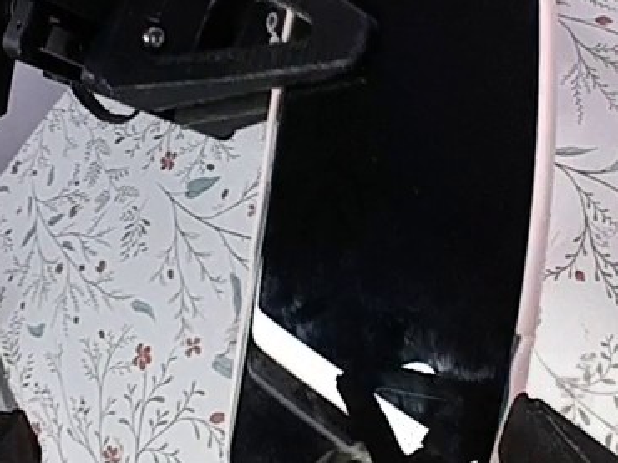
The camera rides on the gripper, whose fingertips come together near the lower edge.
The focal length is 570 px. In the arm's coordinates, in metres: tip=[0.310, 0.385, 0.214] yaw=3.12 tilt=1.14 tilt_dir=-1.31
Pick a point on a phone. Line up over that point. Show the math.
Phone: pixel (388, 325)
Spot straight below the gripper: (355, 458)
Offset right in the image ~ 0.015 m
Offset up in the image ~ 0.029 m
Image right, in the arm's axes = (cos(yaw), sin(yaw)) = (cos(3.12), sin(3.12)) = (-1.000, 0.022)
Image up, in the arm's axes = (-sin(yaw), cos(yaw)) = (-0.022, -1.000)
Move = offset right * image right + offset up * image up = 0.015 * (-1.000, 0.022) + 0.029 * (-0.022, -1.000) = (-0.016, -0.029) m
Goal = tip + move = (0.310, 0.385) + (-0.016, -0.029) = (0.294, 0.356) m
Length of the move = sqrt((-0.016)**2 + (-0.029)**2) = 0.033 m
Lined up before the move (within 0.02 m)? 0.033 >= 0.02, so no
